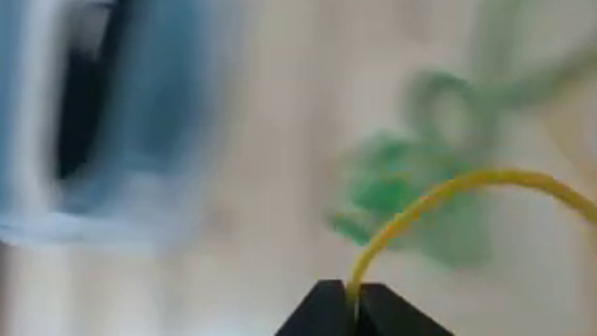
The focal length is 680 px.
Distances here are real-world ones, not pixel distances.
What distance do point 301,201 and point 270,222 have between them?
0.02m

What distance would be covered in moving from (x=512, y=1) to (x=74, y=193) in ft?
0.76

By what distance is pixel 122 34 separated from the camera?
13.76 inches

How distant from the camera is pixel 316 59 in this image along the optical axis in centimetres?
30.3

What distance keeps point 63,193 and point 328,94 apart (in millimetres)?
159

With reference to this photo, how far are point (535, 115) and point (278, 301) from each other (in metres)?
0.13

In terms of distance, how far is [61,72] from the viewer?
392 mm

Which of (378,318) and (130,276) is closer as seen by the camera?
(378,318)

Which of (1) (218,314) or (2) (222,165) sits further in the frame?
(2) (222,165)

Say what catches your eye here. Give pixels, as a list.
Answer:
- yellow rubber band (556, 188)

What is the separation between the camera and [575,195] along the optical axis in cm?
20.5

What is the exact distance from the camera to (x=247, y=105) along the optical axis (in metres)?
0.33

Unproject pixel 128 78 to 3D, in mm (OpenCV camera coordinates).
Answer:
(-78, -41, 313)

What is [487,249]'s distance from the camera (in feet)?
0.73

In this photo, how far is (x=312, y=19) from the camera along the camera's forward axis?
0.31m

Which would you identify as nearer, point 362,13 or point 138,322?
point 362,13

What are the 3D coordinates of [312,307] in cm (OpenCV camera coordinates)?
(0.2, 2.0, 9.5)

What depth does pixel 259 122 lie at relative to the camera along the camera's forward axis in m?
0.32
